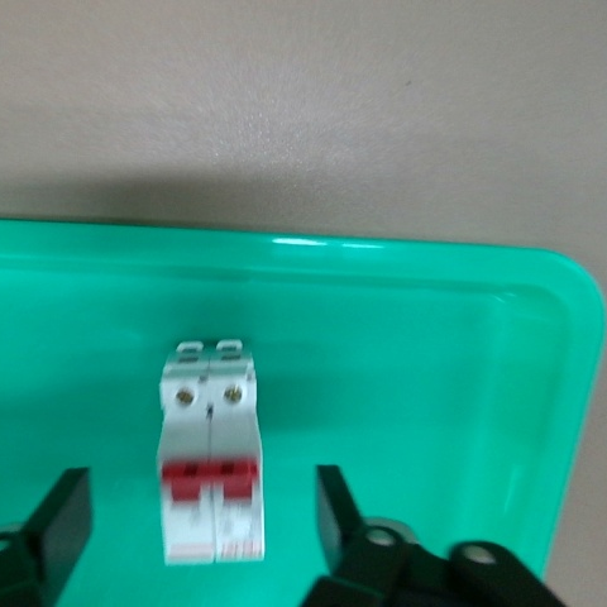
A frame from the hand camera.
* **the white-grey block circuit breaker near x=213, y=452 / the green plastic tray near x=460, y=368 distance:** 0.132 m
* **breadth of the white-grey block circuit breaker near x=213, y=452:** 0.034 m
* **nearer the camera, the green plastic tray near x=460, y=368 or the white-grey block circuit breaker near x=213, y=452:** the white-grey block circuit breaker
* **the white-grey block circuit breaker near x=213, y=452 maximum length:** 0.084 m
